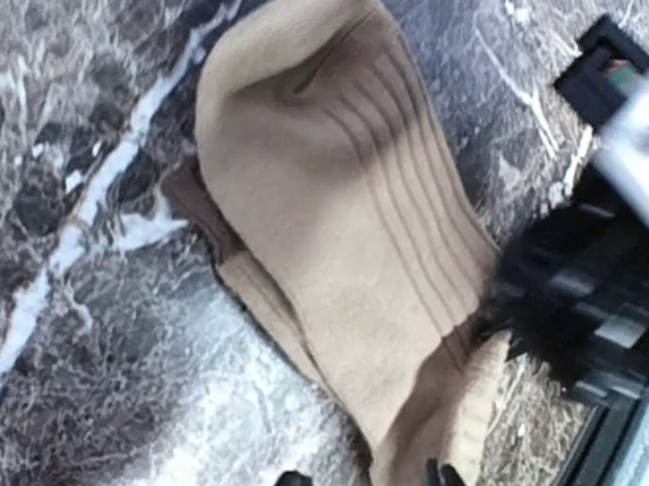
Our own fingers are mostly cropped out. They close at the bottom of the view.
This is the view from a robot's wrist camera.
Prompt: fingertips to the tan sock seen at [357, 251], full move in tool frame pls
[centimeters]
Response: left by 0.2, up by 0.6, forward by 7.9

